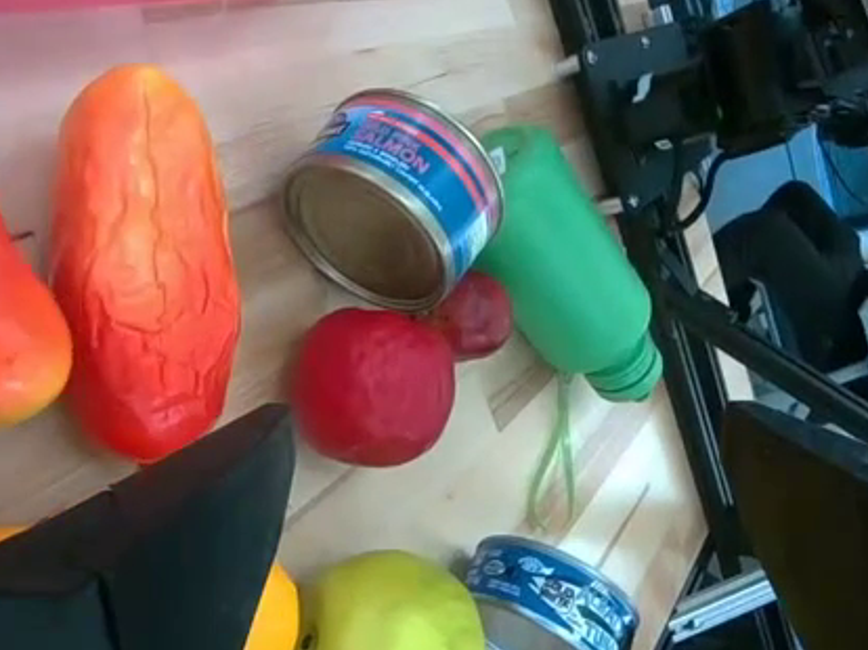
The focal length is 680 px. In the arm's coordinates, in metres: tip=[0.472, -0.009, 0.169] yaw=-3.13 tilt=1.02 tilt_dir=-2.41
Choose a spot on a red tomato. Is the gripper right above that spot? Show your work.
Red tomato: pixel (374, 384)
Where the gripper would land: (102, 456)
Gap right in the picture ≈ 0.081 m
Gap up in the picture ≈ 0.028 m
Picture right, in the arm's axes = (cos(yaw), sin(yaw)) = (cos(-3.13), sin(-3.13)) = (-1.000, -0.012)
Picture up, in the arm's axes = (-sin(yaw), cos(yaw)) = (0.012, -1.000)
Move = gap right * picture right + gap up * picture up = 0.081 * (-1.000, -0.012) + 0.028 * (0.012, -1.000) = (-0.081, -0.029) m
New position = tip + move = (0.472, -0.009) + (-0.081, -0.029) = (0.391, -0.038) m
Length of the move = sqrt((-0.081)^2 + (-0.029)^2) = 0.086 m
Lined up (within 0.02 m)? 0.086 >= 0.02, so no
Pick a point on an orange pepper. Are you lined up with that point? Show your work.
Orange pepper: pixel (141, 254)
Where the gripper would land: (102, 456)
Gap right in the picture ≈ -0.009 m (measured parallel to the ground, though from here the point appears right of the landing spot)
Gap up in the picture ≈ 0.055 m
Picture right, in the arm's axes = (cos(yaw), sin(yaw)) = (cos(-3.13), sin(-3.13)) = (-1.000, -0.012)
Picture up, in the arm's axes = (-sin(yaw), cos(yaw)) = (0.012, -1.000)
Move = gap right * picture right + gap up * picture up = -0.009 * (-1.000, -0.012) + 0.055 * (0.012, -1.000) = (0.010, -0.055) m
New position = tip + move = (0.472, -0.009) + (0.010, -0.055) = (0.482, -0.064) m
Length of the move = sqrt(0.010^2 + (-0.055)^2) = 0.056 m
Lined up (within 0.02 m)? 0.056 >= 0.02, so no
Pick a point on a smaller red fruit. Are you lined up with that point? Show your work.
Smaller red fruit: pixel (472, 315)
Where the gripper would land: (102, 456)
Gap right in the picture ≈ 0.153 m
Gap up in the picture ≈ 0.069 m
Picture right, in the arm's axes = (cos(yaw), sin(yaw)) = (cos(-3.13), sin(-3.13)) = (-1.000, -0.012)
Picture up, in the arm's axes = (-sin(yaw), cos(yaw)) = (0.012, -1.000)
Move = gap right * picture right + gap up * picture up = 0.153 * (-1.000, -0.012) + 0.069 * (0.012, -1.000) = (-0.152, -0.071) m
New position = tip + move = (0.472, -0.009) + (-0.152, -0.071) = (0.320, -0.080) m
Length of the move = sqrt((-0.152)^2 + (-0.071)^2) = 0.168 m
Lined up (within 0.02 m)? 0.168 >= 0.02, so no
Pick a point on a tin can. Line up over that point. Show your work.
Tin can: pixel (388, 193)
Where the gripper would land: (102, 456)
Gap right in the picture ≈ 0.069 m
Gap up in the picture ≈ 0.094 m
Picture right, in the arm's axes = (cos(yaw), sin(yaw)) = (cos(-3.13), sin(-3.13)) = (-1.000, -0.012)
Picture up, in the arm's axes = (-sin(yaw), cos(yaw)) = (0.012, -1.000)
Move = gap right * picture right + gap up * picture up = 0.069 * (-1.000, -0.012) + 0.094 * (0.012, -1.000) = (-0.068, -0.095) m
New position = tip + move = (0.472, -0.009) + (-0.068, -0.095) = (0.404, -0.104) m
Length of the move = sqrt((-0.068)^2 + (-0.095)^2) = 0.117 m
Already lined up (within 0.02 m)? 0.117 >= 0.02, so no
